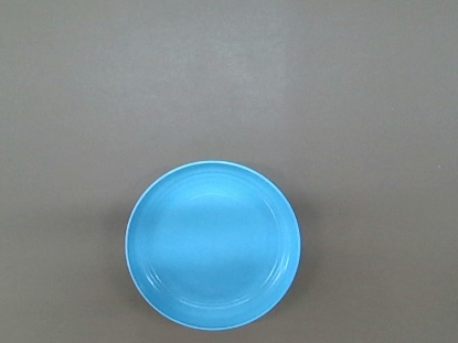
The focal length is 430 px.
Can I get the width of the blue plate? Round it. -> 20 centimeters
Depth to the blue plate, please. Round it. -> 50 centimeters
